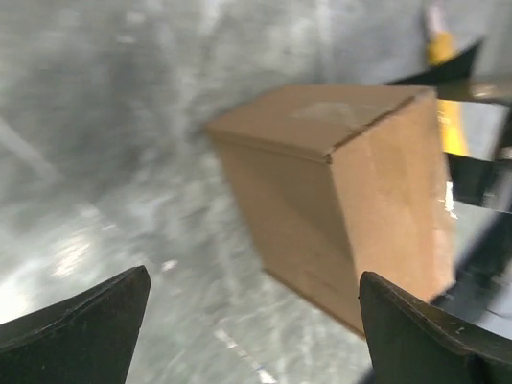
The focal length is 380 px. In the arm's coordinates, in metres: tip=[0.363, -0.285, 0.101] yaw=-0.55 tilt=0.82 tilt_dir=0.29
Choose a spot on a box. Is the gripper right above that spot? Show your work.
Box: at (336, 168)
Where the gripper would land: (170, 226)
Error right in the image ≈ 0.024 m
Error up in the image ≈ 0.043 m
Image right, in the arm's axes = (cos(yaw), sin(yaw)) = (cos(-0.55), sin(-0.55)) = (0.853, -0.523)
Image up, in the arm's axes = (-sin(yaw), cos(yaw)) = (0.523, 0.853)
Move = error right · image right + error up · image up = 0.024 · (0.853, -0.523) + 0.043 · (0.523, 0.853) = (0.043, 0.024) m
Goal = tip + move = (0.363, -0.285) + (0.043, 0.024) = (0.406, -0.261) m
Length of the move = √(0.043² + 0.024²) = 0.049 m
Lined up (within 0.02 m)? 0.049 ≥ 0.02, so no
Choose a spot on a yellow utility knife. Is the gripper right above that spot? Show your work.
Yellow utility knife: at (442, 50)
Where the gripper would land: (170, 226)
Error right in the image ≈ 0.224 m
Error up in the image ≈ 0.111 m
Image right, in the arm's axes = (cos(yaw), sin(yaw)) = (cos(-0.55), sin(-0.55)) = (0.853, -0.523)
Image up, in the arm's axes = (-sin(yaw), cos(yaw)) = (0.523, 0.853)
Move = error right · image right + error up · image up = 0.224 · (0.853, -0.523) + 0.111 · (0.523, 0.853) = (0.249, -0.022) m
Goal = tip + move = (0.363, -0.285) + (0.249, -0.022) = (0.612, -0.307) m
Length of the move = √(0.249² + (-0.022)²) = 0.250 m
Lined up (within 0.02 m)? 0.250 ≥ 0.02, so no
